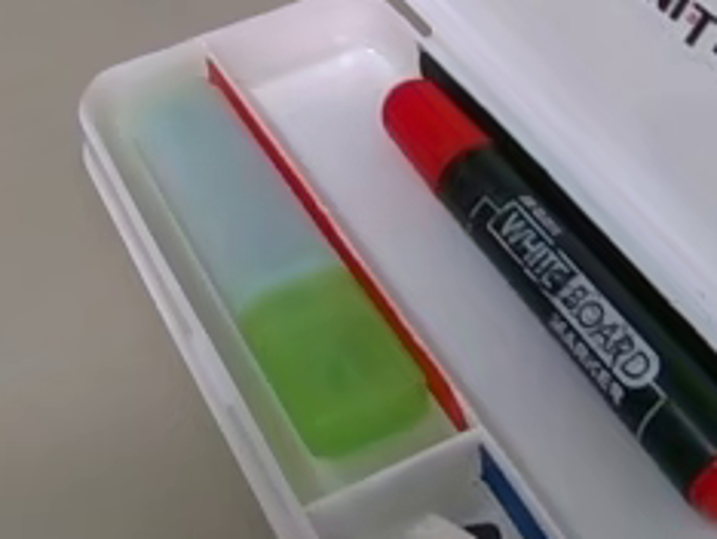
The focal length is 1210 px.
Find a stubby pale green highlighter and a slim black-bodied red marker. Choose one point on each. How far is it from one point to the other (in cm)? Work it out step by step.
Stubby pale green highlighter: pixel (338, 369), depth ≈ 23.2 cm
Slim black-bodied red marker: pixel (666, 399), depth ≈ 21.8 cm
Offset across the image ≈ 5.8 cm
Depth offset = 23.2 - 21.8 = 1.4 cm
Total distance = √(offset across the image² + depth offset²) = √(5.8² + 1.4²) = 6.0 cm
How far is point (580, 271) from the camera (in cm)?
24.0
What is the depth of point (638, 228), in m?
0.246
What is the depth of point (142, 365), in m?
0.259
